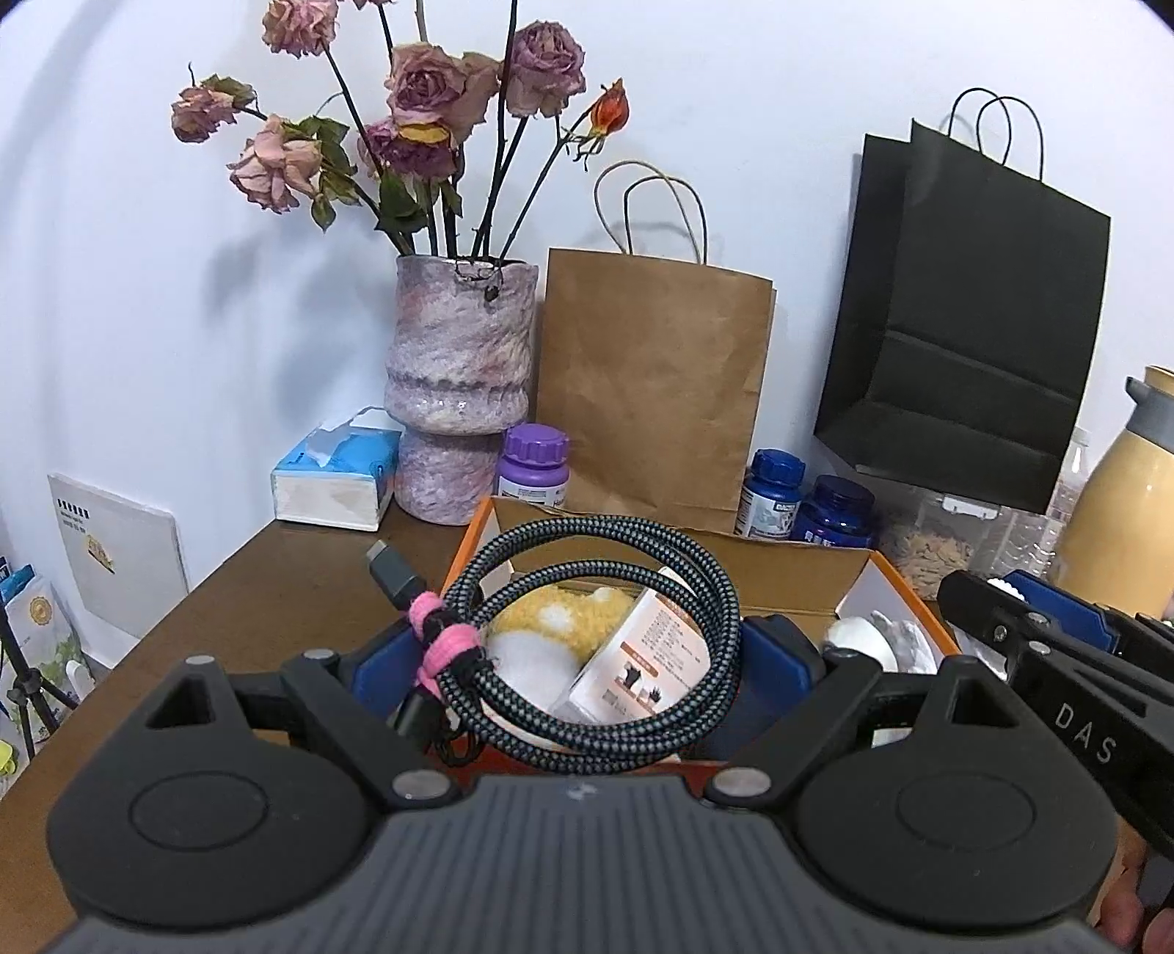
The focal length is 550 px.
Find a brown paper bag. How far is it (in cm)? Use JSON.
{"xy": [654, 349], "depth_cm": 46.8}
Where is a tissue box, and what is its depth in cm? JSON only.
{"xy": [348, 488], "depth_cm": 45.3}
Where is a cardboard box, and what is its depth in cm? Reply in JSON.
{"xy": [808, 584], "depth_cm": 43.7}
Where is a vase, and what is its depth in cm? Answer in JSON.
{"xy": [462, 349], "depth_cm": 42.9}
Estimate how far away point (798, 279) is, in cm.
49.6
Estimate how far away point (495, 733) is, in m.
0.118
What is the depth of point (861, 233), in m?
0.442
